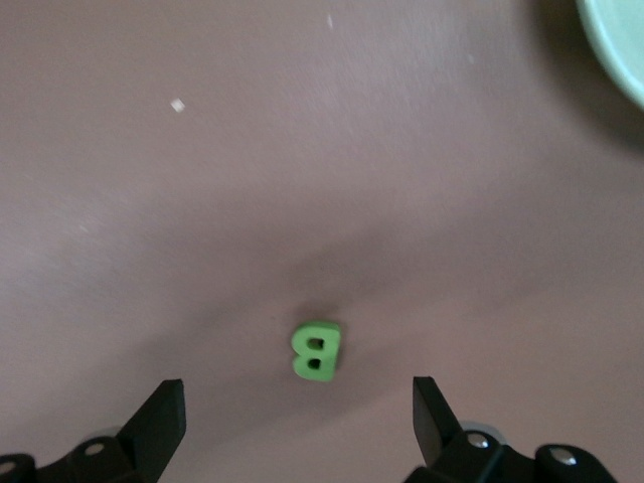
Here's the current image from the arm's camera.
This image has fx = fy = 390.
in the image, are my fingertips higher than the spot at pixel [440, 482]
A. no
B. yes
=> B
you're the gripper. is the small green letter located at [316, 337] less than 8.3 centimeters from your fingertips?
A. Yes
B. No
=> A
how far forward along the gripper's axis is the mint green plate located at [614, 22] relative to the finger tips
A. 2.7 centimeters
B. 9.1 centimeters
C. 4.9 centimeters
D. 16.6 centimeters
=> A
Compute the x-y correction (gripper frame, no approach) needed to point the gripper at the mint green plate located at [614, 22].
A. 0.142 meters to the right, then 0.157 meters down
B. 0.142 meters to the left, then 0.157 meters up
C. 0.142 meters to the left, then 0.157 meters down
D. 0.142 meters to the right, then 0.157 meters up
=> D
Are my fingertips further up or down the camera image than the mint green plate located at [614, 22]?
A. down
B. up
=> A
